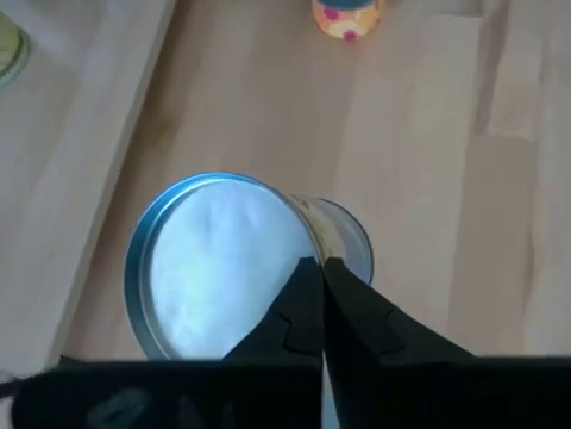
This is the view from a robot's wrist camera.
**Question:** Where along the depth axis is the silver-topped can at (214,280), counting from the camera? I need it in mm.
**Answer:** 123 millimetres

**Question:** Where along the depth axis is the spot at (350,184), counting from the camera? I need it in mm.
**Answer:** 302 millimetres

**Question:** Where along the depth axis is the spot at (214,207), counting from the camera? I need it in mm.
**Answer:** 122 millimetres

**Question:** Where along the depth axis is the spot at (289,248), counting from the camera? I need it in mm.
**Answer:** 114 millimetres

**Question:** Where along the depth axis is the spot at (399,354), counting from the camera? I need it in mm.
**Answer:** 59 millimetres

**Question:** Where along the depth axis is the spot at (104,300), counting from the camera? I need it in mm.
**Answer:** 308 millimetres

